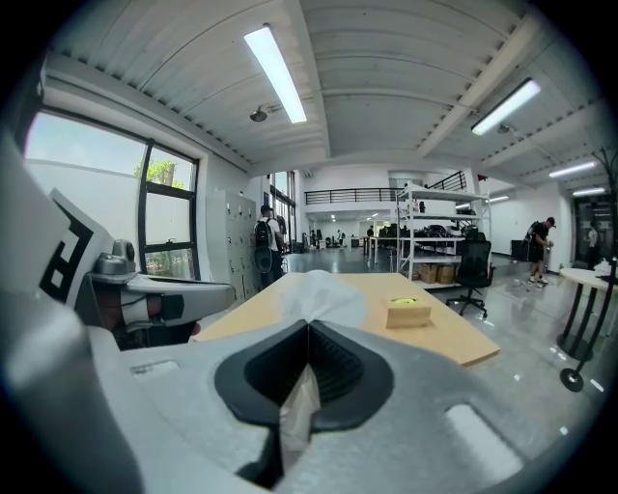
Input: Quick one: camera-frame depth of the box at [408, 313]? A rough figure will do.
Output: about 0.41 m
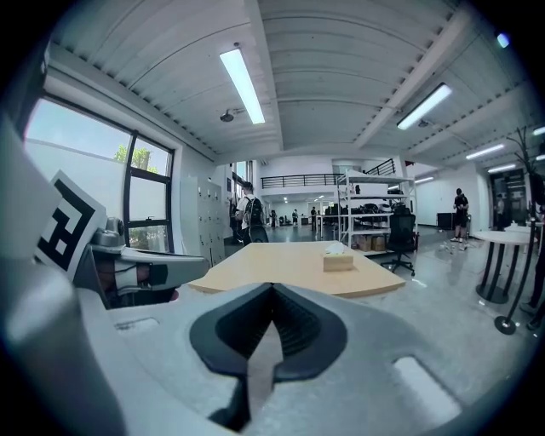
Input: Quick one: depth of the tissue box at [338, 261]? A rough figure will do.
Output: about 0.60 m
